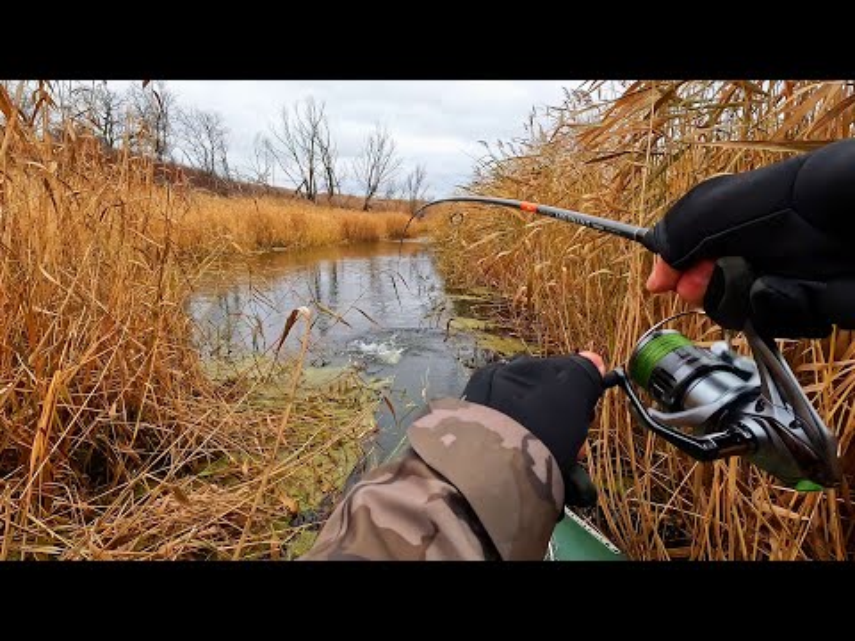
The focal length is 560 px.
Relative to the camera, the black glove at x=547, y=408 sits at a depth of 0.404 m.
